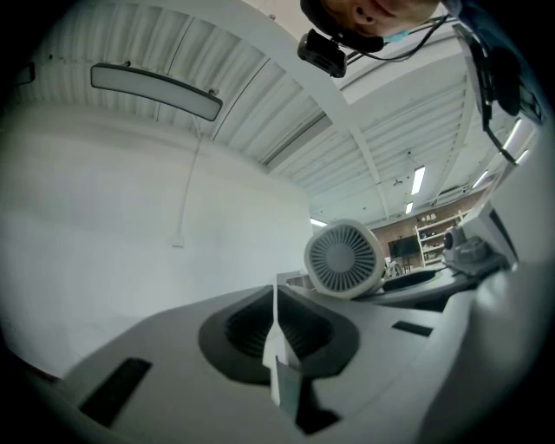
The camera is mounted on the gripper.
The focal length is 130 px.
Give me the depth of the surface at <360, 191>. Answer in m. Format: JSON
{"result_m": 2.79}
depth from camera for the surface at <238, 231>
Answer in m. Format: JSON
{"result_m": 1.24}
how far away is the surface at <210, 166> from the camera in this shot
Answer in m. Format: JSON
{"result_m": 1.22}
